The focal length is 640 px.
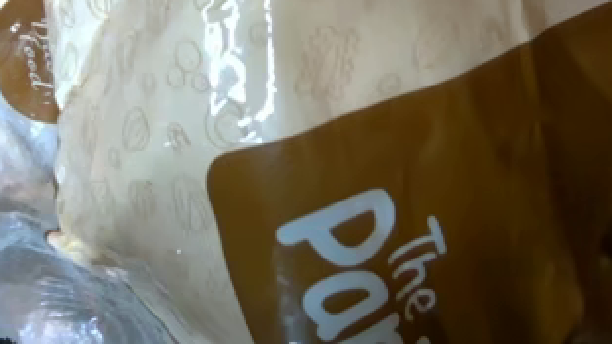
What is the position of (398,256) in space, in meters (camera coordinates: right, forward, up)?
(0.010, 0.067, -0.009)

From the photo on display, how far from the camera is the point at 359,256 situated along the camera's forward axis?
0.216ft

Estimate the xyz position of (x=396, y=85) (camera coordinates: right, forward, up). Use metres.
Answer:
(0.009, 0.063, 0.009)

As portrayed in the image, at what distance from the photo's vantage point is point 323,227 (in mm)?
64

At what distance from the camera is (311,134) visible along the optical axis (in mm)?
61

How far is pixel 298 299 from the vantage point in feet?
0.217

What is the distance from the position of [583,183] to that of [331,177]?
0.044 metres

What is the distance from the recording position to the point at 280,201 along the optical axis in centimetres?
6.3

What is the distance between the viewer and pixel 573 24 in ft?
0.266

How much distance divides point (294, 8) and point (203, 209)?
0.023m

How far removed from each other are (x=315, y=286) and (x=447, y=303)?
0.015 meters

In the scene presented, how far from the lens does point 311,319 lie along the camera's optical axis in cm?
6.7

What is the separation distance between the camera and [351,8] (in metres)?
0.061

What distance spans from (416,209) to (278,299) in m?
0.017

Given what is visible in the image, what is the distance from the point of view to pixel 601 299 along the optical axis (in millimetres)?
94

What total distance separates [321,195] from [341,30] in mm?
16

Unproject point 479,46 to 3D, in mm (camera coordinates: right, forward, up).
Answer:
(18, 67, 13)

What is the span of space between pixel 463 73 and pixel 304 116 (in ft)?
0.059
